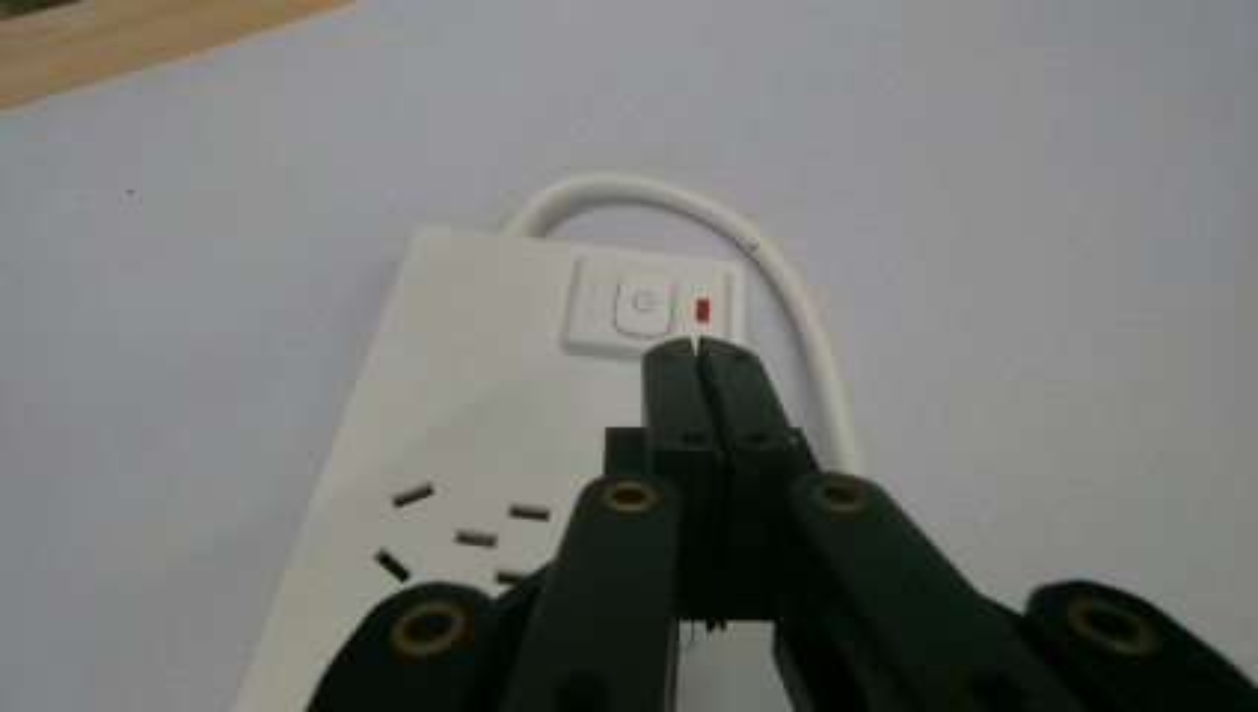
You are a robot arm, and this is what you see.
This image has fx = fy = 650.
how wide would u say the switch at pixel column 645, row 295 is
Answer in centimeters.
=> 1.3 centimeters
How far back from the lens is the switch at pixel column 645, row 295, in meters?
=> 0.153 meters
